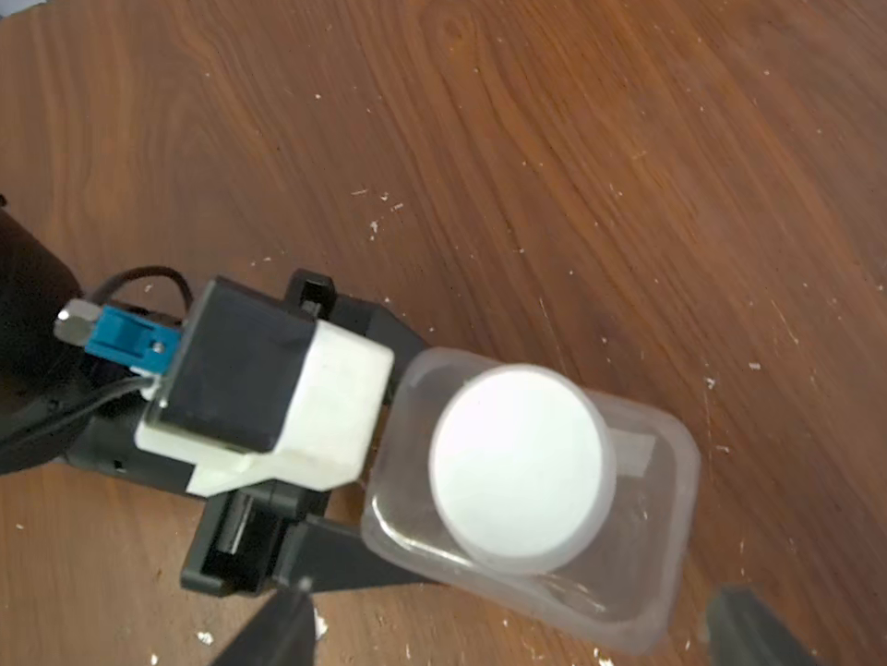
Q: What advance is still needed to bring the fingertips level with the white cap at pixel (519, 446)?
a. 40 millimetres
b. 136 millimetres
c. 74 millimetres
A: a
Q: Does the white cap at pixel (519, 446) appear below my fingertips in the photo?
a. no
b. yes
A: a
